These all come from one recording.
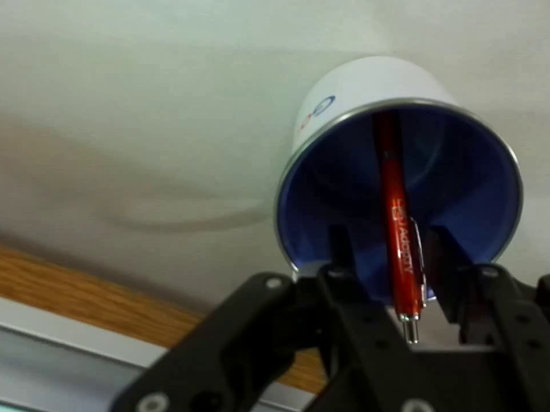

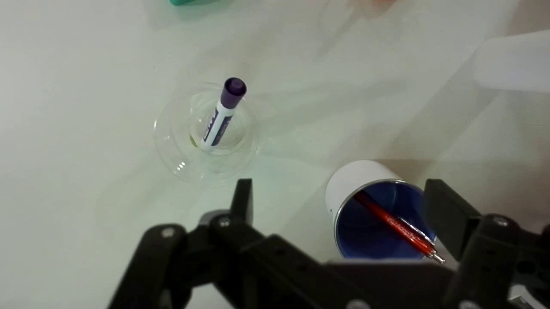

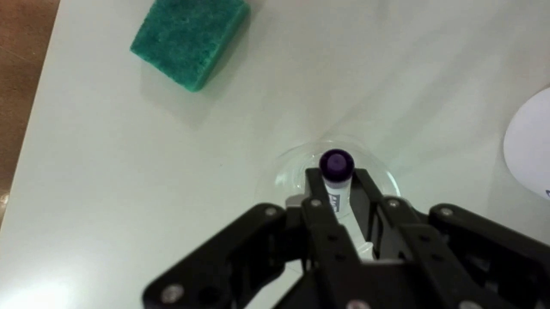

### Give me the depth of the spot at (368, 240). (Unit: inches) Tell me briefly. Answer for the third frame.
About 5.6 inches.

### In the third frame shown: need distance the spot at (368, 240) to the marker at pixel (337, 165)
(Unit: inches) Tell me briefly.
About 1.6 inches apart.

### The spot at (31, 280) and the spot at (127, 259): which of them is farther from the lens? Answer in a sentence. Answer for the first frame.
The farther one is the spot at (127, 259).

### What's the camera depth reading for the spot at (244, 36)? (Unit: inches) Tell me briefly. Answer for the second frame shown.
12.9 inches, roughly.

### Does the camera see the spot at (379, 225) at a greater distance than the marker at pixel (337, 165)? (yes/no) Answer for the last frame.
No

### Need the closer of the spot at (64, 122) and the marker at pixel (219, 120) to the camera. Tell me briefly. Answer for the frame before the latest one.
The marker at pixel (219, 120), I think.

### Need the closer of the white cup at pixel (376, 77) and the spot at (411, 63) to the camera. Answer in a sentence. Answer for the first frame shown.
The white cup at pixel (376, 77) is closest.

